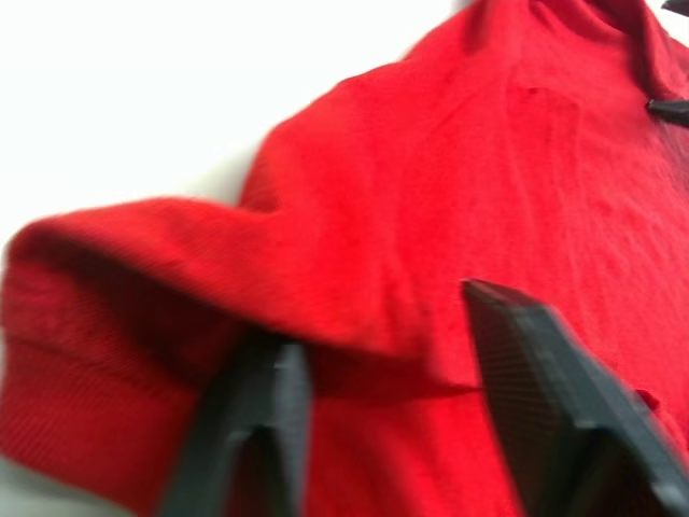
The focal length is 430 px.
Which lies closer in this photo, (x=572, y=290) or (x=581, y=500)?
(x=581, y=500)

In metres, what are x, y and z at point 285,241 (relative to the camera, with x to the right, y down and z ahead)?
(-0.009, -0.003, 0.068)

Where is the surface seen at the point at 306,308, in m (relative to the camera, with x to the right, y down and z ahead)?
(-0.006, 0.008, 0.070)

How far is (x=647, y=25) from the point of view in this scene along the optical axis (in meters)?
0.247

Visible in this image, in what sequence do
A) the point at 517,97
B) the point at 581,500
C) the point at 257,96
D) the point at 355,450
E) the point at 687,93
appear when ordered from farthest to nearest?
1. the point at 687,93
2. the point at 517,97
3. the point at 257,96
4. the point at 355,450
5. the point at 581,500

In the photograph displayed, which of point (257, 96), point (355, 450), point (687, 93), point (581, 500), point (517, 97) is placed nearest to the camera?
point (581, 500)

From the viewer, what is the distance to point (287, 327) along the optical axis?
0.066m

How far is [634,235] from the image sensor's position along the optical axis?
0.606 feet

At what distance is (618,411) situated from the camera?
0.190 feet

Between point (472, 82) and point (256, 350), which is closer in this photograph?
point (256, 350)

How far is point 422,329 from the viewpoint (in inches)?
3.73

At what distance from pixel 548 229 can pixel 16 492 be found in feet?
0.528

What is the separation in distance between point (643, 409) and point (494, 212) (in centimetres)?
8.4

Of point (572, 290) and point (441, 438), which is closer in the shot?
point (441, 438)

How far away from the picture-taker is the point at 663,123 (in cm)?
23.8

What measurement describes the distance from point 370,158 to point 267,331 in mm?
56

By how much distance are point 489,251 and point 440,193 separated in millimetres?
23

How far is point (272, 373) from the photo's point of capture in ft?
0.207

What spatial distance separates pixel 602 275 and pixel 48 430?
0.582 feet

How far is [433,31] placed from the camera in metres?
0.157

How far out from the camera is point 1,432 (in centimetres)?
6.3

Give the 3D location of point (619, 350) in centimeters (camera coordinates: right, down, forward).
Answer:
(10.1, 3.4, 15.4)

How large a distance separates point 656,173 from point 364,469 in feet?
0.728
